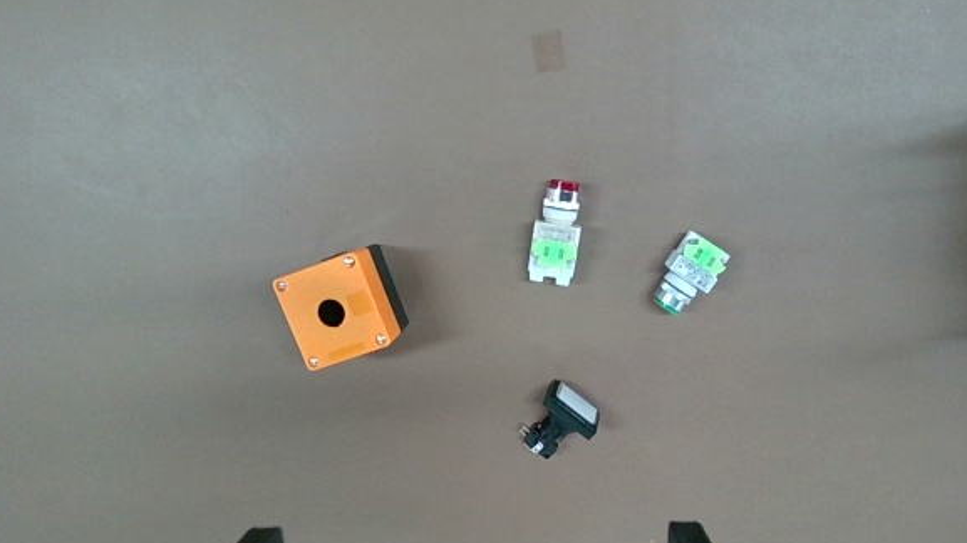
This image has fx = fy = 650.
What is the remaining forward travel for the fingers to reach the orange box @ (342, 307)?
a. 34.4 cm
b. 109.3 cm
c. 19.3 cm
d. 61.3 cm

a.

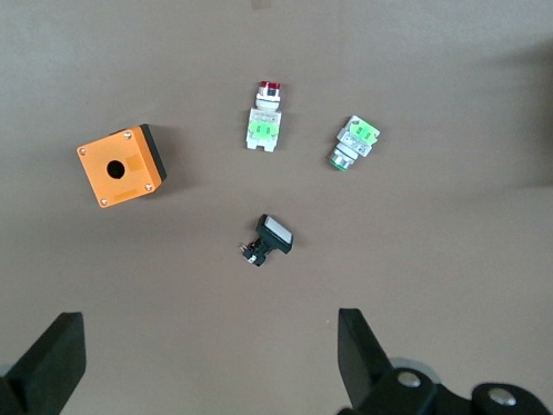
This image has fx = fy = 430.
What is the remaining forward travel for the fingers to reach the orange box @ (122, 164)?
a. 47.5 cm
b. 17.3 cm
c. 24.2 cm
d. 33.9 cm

d.

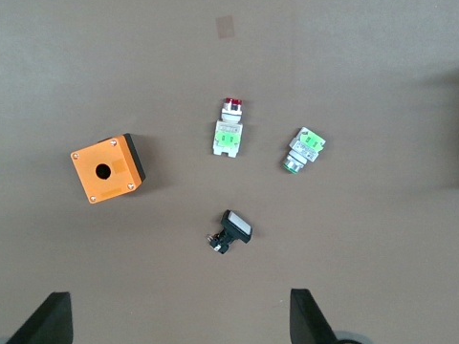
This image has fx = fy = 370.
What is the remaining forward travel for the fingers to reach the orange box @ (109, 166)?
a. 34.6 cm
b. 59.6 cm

a.

